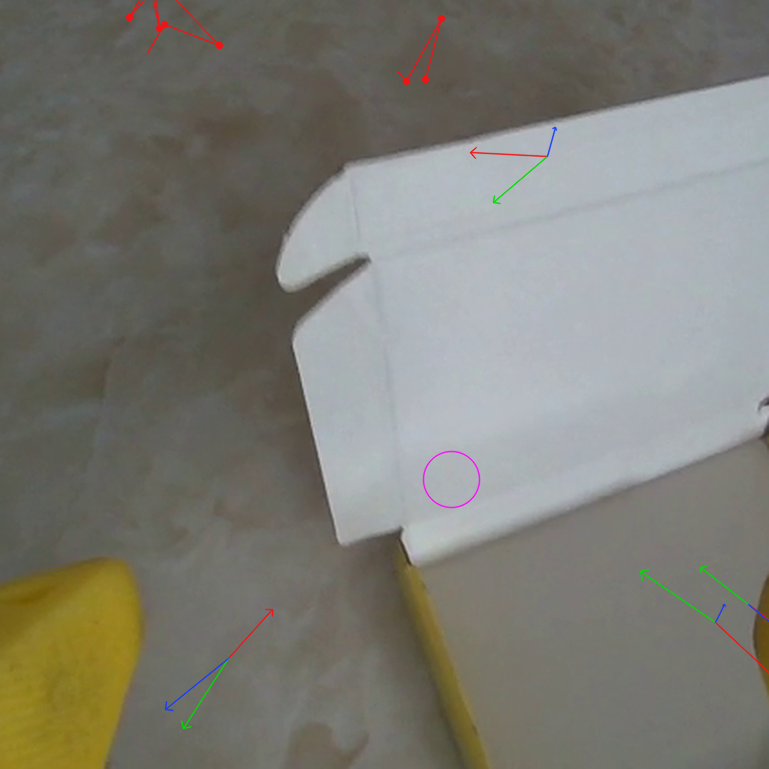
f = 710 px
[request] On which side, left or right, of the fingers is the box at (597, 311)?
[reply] right
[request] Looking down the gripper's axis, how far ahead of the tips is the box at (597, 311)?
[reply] 6.3 inches
